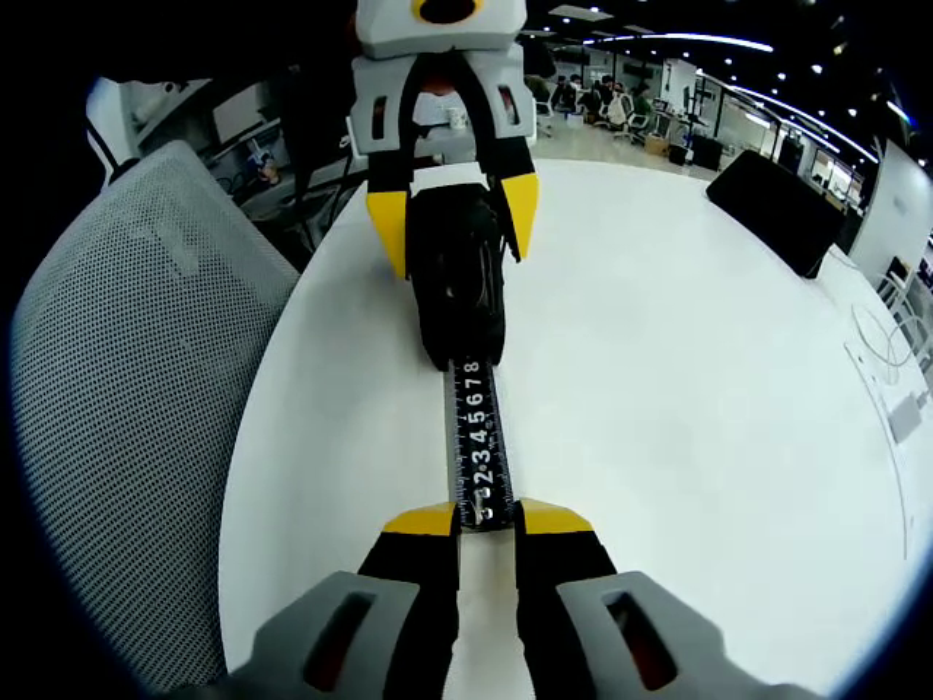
Q: what is distance of the black tape measure to the camera
Options: 23.9 cm | 13.0 cm | 43.9 cm
A: 13.0 cm
Q: Give me the width of the black tape measure, please.
A: 2.3 cm
